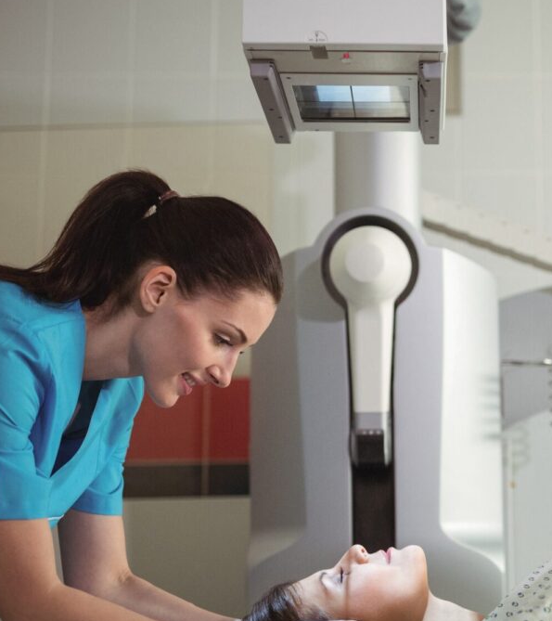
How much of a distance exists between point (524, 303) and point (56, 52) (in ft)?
4.44

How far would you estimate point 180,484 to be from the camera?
8.33ft

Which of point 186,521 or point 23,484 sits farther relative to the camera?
point 186,521

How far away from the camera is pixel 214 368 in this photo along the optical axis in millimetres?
1354

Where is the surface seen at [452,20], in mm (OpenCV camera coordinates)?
(354, -583, 2188)

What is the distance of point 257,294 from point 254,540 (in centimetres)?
65

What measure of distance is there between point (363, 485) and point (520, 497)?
852mm

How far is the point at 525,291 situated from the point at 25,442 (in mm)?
1730

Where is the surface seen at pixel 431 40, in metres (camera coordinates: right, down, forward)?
(0.18, -0.31, 1.26)

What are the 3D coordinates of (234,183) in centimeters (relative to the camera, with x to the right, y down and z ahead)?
(-10, -32, 269)

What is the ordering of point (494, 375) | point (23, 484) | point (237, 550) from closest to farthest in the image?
point (23, 484) < point (494, 375) < point (237, 550)

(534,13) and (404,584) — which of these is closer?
(404,584)

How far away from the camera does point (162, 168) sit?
106 inches

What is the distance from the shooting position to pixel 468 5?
215cm

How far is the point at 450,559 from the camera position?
5.70 ft

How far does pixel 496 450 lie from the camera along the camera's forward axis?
1946 mm

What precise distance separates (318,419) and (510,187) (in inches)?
45.3

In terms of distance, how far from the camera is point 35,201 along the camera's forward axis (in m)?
2.68

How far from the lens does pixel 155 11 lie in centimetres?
281

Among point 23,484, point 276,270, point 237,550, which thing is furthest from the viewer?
point 237,550

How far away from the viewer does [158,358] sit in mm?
1348

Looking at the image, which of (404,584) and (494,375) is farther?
(494,375)

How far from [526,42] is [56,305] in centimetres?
186
